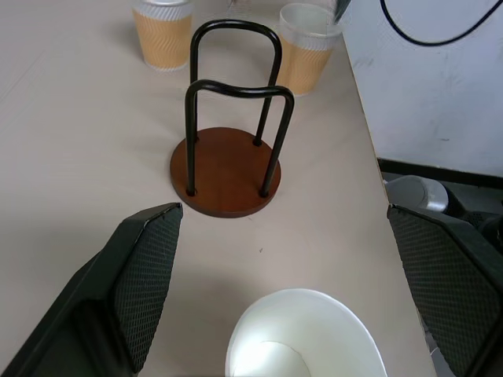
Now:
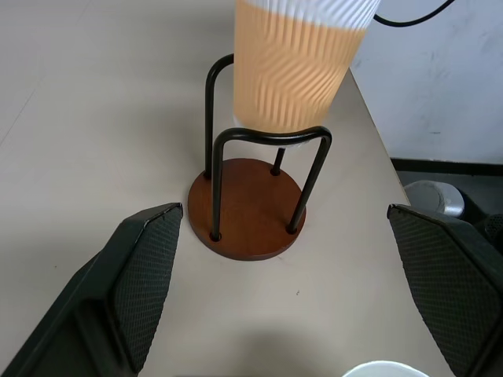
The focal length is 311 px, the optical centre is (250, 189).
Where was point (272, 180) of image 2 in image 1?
[252, 149]
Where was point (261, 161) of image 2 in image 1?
[244, 131]
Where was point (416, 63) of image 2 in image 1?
[428, 66]
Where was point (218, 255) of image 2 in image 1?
[192, 209]
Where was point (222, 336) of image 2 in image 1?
[185, 278]
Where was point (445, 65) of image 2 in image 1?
[456, 71]
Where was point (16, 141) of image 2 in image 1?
[23, 95]
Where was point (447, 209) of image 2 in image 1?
[430, 204]
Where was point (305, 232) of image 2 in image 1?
[277, 199]
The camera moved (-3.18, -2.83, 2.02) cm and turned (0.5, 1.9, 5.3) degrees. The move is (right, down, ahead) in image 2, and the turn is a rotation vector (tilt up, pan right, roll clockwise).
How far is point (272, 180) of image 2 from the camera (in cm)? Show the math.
In image 1: (252, 149)
Lens distortion: small
Corrected for the turn = (252, 149) rotated by (-0.5, -1.9, -5.3) degrees = (238, 152)
Parallax in x = 238 − 272 = -34 px
Pixels from centre = 238 − 250 = -12 px
Depth = (focal length × move right − pixels from centre × move ahead) ÷ parallax = (311 × (-3.18) − (-12) × 2.02) ÷ (-34) = (-988.98 − (-24.24)) ÷ (-34) = -964.74 ÷ (-34) = 28.4 cm
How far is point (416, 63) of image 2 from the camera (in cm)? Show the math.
In image 1: (428, 66)
Lens distortion: small
Corrected for the turn = (428, 66) rotated by (-0.5, -1.9, -5.3) degrees = (402, 56)
Parallax in x = 402 − 416 = -14 px
Pixels from centre = 402 − 250 = 152 px
Depth = (focal length × move right − pixels from centre × move ahead) ÷ parallax = (311 × (-3.18) − 152 × 2.02) ÷ (-14) = (-988.98 − 307.04) ÷ (-14) = -1296.02 ÷ (-14) = 92.6 cm
